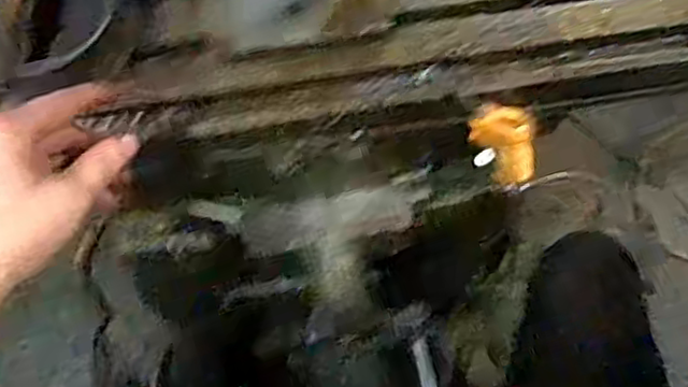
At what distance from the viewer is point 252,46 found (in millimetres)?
497

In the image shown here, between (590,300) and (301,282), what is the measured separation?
0.284 metres

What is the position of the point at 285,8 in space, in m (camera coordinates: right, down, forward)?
(-0.042, -0.133, 0.505)

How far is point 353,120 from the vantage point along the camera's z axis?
1.802 ft

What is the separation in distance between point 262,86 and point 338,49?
60 mm

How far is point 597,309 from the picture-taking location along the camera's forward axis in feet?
2.291

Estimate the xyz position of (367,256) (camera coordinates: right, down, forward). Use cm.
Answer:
(2.3, 5.7, 67.2)

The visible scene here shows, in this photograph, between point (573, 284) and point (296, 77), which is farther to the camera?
point (573, 284)

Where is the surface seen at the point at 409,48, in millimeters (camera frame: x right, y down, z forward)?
(48, -105, 510)

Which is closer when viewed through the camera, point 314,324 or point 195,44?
point 195,44

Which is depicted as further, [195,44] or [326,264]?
[326,264]

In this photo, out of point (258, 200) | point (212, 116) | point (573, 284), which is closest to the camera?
point (212, 116)

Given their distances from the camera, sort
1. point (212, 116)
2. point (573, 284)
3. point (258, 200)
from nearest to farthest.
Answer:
point (212, 116)
point (258, 200)
point (573, 284)

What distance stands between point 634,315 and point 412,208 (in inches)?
9.65

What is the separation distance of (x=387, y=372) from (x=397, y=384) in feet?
0.044

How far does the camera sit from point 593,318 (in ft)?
2.289

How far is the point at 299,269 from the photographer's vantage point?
660 millimetres

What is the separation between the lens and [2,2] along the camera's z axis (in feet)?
1.500

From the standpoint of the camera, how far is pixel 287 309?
0.657 metres

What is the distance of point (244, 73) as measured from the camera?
0.498m

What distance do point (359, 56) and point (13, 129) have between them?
0.787ft

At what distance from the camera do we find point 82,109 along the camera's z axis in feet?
1.277

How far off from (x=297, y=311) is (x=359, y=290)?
5.9 centimetres
